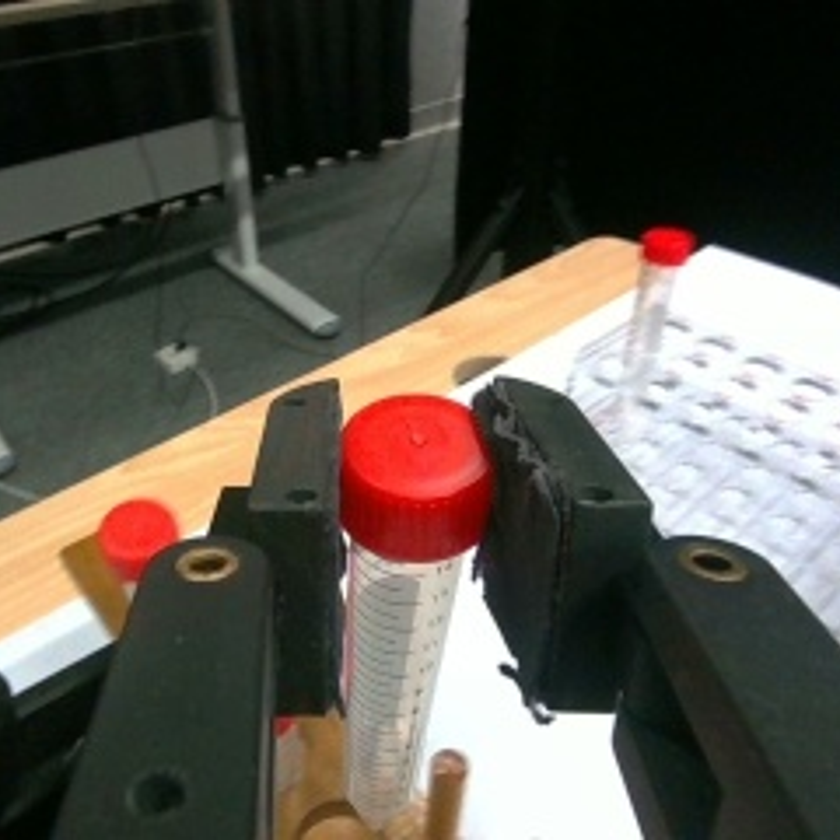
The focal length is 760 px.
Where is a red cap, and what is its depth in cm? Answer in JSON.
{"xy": [418, 470], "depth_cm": 8.4}
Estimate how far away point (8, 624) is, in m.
0.364
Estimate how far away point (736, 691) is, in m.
0.055
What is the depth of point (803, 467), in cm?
30.5
